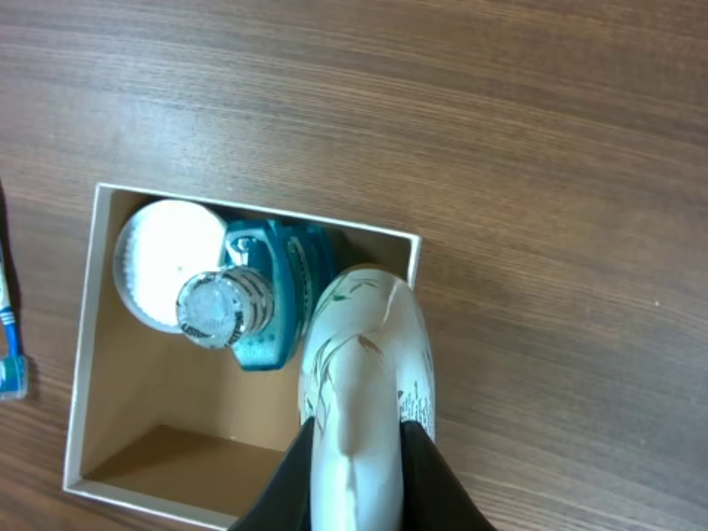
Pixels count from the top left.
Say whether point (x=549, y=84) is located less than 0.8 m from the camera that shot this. yes
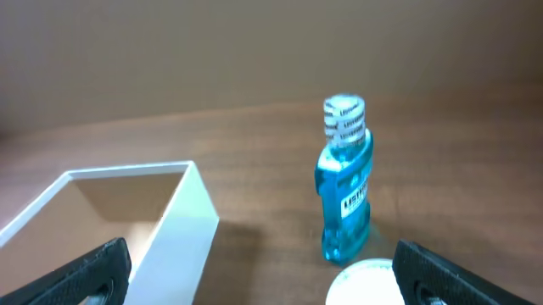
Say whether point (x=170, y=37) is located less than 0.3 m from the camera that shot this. no
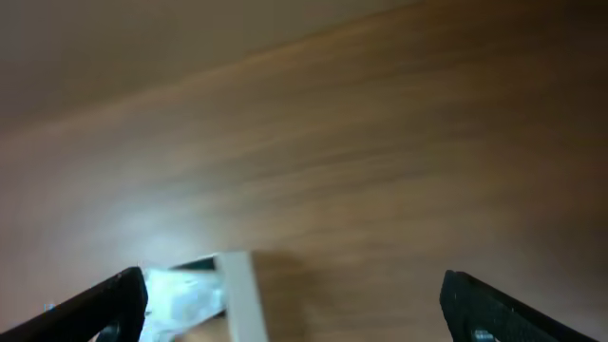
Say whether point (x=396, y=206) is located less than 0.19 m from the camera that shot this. no
